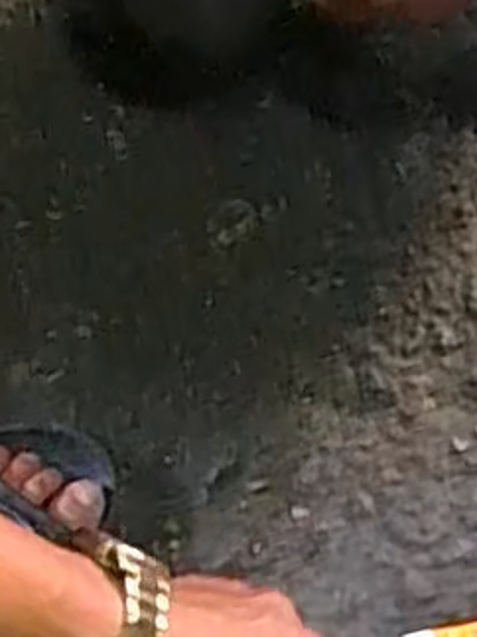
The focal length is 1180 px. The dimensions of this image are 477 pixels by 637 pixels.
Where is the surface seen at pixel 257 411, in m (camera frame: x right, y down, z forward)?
(0.012, 0.060, 0.791)

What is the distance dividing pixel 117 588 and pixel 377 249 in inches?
17.29

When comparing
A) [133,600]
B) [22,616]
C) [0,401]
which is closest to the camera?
[22,616]

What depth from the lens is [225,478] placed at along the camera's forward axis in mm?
771

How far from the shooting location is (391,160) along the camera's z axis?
2.921ft

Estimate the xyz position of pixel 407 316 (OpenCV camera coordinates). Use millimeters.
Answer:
(116, -2, 833)

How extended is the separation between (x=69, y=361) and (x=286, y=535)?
177 mm

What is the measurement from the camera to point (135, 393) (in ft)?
2.539

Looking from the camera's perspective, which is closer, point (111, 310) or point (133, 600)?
point (133, 600)

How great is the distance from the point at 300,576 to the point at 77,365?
7.63 inches

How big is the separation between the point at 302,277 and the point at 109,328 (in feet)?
0.461

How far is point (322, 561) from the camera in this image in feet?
2.498

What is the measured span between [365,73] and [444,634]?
42.3 centimetres

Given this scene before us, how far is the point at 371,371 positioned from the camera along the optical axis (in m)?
0.812

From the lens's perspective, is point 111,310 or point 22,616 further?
point 111,310

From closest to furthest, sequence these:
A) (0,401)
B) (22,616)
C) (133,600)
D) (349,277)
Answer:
(22,616) < (133,600) < (0,401) < (349,277)

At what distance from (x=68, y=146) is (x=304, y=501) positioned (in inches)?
11.75

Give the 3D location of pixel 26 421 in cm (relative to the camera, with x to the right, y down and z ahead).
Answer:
(-13.3, 6.4, 74.0)

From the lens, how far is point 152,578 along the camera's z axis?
482mm

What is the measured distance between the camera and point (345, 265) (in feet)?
2.768

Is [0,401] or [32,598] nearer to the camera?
[32,598]

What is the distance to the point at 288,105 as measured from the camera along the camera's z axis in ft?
2.889

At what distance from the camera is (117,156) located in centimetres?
85.1
